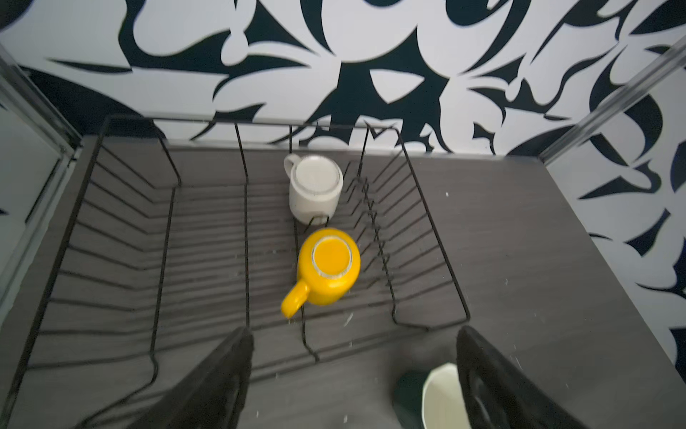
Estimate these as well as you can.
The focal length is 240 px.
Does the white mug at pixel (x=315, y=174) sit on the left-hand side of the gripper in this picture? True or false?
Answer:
True
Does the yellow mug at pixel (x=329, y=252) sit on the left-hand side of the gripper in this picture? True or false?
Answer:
True
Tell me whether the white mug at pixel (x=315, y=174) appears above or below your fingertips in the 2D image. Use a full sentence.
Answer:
In the 2D image, the white mug at pixel (x=315, y=174) is above the fingertips.
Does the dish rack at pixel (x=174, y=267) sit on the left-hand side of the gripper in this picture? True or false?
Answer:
True
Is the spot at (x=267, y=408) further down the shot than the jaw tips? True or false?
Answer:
True.
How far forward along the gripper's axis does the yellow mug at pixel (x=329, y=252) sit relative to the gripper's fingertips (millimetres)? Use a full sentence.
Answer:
The along-axis distance from the fingertips to the yellow mug at pixel (x=329, y=252) works out to 178 millimeters.
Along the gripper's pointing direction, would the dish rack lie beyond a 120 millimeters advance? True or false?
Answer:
True
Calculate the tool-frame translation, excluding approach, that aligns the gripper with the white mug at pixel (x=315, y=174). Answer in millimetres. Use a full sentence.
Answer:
Aligning the claw with the white mug at pixel (x=315, y=174) in the gripper's frame takes 52 millimeters to the left and 38 millimeters down.
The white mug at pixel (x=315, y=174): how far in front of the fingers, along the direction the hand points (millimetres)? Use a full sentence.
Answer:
Along the tool axis, the white mug at pixel (x=315, y=174) sits beyond the tool tip by 289 millimeters.
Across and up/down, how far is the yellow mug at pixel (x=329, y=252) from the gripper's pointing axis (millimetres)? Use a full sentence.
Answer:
The in-plane displacement from the gripper axis to the yellow mug at pixel (x=329, y=252) amounts to 24 millimeters to the left and 93 millimeters down.
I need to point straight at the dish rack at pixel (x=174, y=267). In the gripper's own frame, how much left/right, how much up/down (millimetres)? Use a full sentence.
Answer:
The in-plane displacement from the gripper axis to the dish rack at pixel (x=174, y=267) amounts to 260 millimeters to the left and 147 millimeters down.
